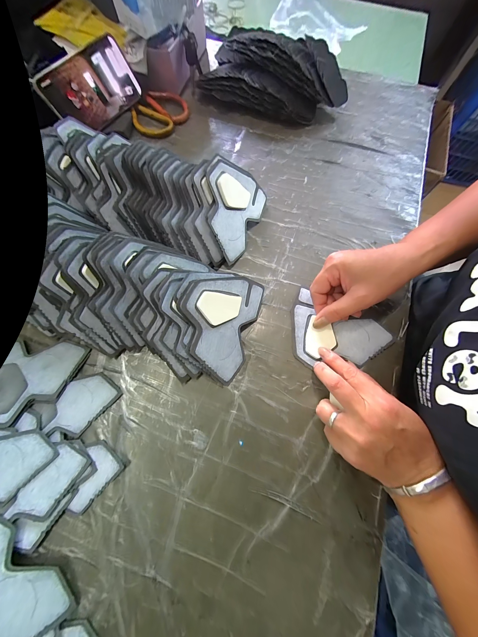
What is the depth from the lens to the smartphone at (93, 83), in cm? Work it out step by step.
Edge pixels: (52, 110), (128, 63)
Real size across the line of sight ≈ 14.3 cm
Size in pixels = √((128 - 52)² + (110 - 63)²) = 89 px
Focal length ≈ 210 px
Depth = focal length × real size / size in pixels = 210 × 14.3 / 89 = 33.7 cm
